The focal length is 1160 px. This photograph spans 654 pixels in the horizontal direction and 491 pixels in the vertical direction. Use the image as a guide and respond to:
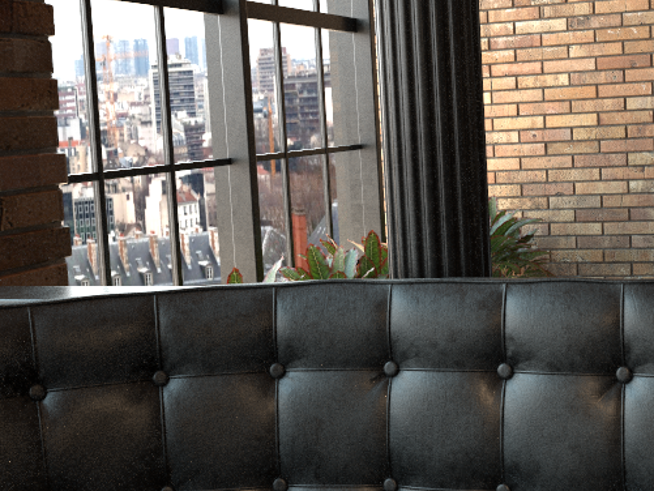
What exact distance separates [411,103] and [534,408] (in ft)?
2.35

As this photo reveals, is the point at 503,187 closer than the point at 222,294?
No

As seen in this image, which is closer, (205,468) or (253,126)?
(205,468)

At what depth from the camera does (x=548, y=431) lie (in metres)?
1.64

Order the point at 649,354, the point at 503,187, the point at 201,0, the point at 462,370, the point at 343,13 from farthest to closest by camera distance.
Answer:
the point at 503,187 → the point at 343,13 → the point at 201,0 → the point at 462,370 → the point at 649,354

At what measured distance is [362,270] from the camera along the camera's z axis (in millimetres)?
4005

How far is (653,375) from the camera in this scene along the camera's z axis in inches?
62.9

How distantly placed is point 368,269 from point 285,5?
1173 millimetres

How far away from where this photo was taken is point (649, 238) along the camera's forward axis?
5935 mm

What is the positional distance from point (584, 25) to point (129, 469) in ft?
15.5

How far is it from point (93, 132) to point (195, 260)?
678 mm

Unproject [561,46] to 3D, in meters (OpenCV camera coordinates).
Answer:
(1.24, -1.05, 6.00)

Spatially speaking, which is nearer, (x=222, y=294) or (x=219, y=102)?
(x=222, y=294)

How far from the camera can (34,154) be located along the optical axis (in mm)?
2768

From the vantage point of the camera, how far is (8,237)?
268cm

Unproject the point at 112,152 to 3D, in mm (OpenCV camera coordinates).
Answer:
(-622, -273, 3421)

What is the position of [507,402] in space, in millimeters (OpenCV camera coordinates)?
(263, 229, 1680)

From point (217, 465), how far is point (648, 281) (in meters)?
0.70

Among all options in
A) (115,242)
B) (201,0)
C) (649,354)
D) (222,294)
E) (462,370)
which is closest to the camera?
(649,354)

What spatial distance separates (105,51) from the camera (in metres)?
3.39

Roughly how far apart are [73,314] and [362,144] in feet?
11.4

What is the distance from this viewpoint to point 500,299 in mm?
1702

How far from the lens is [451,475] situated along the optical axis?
1700 millimetres
